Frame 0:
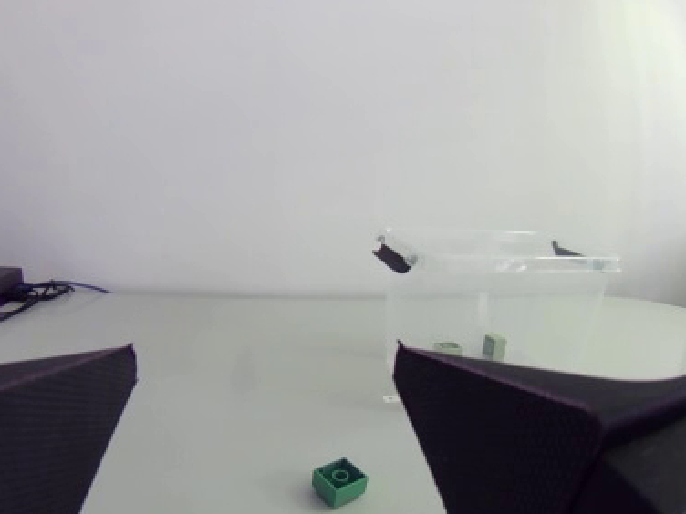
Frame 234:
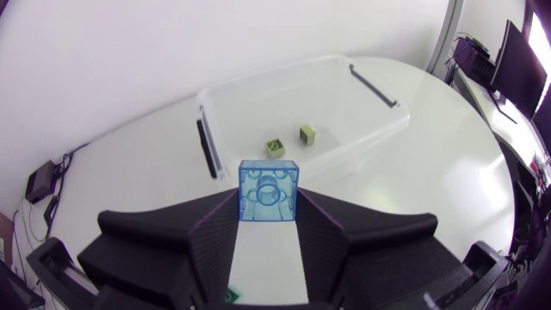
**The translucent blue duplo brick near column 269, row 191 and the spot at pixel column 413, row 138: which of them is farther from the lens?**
spot at pixel column 413, row 138

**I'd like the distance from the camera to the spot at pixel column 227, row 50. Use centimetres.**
51.4

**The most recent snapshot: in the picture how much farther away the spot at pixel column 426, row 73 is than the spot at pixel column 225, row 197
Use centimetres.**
56.4

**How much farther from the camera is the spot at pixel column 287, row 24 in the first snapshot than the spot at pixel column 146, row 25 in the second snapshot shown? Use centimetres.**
35.0

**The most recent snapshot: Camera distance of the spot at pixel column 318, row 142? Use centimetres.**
42.6

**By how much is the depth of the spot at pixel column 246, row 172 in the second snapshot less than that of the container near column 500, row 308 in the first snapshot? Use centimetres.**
32.6

